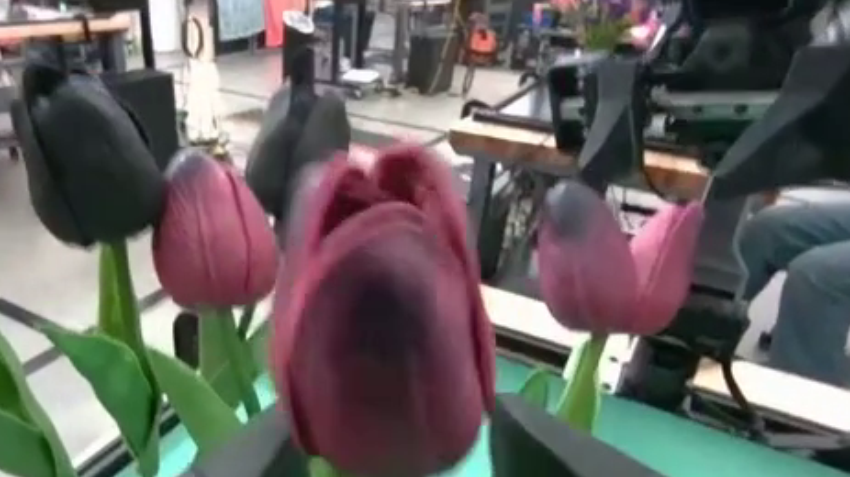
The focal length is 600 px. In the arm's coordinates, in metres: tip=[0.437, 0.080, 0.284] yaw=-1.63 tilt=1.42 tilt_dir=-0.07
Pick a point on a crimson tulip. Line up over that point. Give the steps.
Crimson tulip: pixel (382, 334)
Going straight down, the gripper lands at: (407, 424)
Gap right in the image ~ -0.006 m
Gap up in the image ~ -0.011 m, ignoring height (the point only appears above the landing spot because of the viewpoint)
Image right, in the arm's axes = (cos(yaw), sin(yaw)) = (cos(-1.63), sin(-1.63)) = (-0.059, -0.998)
Image up, in the arm's axes = (-sin(yaw), cos(yaw)) = (0.998, -0.059)
Move = gap right * image right + gap up * image up = -0.006 * (-0.059, -0.998) + (-0.011) * (0.998, -0.059) = (-0.011, 0.007) m
Target = tip + move = (0.437, 0.080) + (-0.011, 0.007) = (0.426, 0.087) m
Length of the move = sqrt((-0.011)**2 + 0.007**2) = 0.013 m
Lined up already (within 0.02 m)? 0.013 < 0.02, so yes
